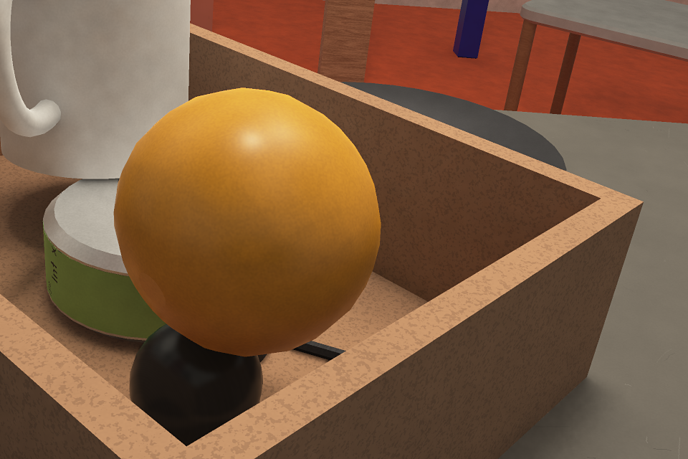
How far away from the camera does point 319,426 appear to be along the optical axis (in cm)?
16.8

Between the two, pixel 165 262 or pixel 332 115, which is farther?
pixel 332 115

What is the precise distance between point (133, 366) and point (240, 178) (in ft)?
0.267

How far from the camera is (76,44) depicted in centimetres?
30.5

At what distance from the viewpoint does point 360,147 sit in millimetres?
345

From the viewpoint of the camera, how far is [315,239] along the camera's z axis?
19.8 cm

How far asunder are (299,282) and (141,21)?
158mm

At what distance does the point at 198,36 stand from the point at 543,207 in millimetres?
189

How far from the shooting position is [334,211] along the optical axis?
201 millimetres

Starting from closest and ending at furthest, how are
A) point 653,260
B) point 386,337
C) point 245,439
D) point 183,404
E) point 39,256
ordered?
point 245,439, point 386,337, point 183,404, point 39,256, point 653,260

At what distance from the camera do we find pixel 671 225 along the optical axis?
17.64 inches

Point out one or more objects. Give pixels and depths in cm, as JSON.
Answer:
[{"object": "ball", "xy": [192, 384], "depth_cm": 23.2}]

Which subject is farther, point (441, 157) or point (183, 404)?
point (441, 157)

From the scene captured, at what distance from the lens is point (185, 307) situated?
0.672 ft

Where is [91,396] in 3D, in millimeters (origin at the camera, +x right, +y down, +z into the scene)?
(-50, 33, 163)

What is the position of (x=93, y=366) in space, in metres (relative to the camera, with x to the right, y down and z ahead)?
(-0.085, 0.047, 0.282)

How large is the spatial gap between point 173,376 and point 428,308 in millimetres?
77

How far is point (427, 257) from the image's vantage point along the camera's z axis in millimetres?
338
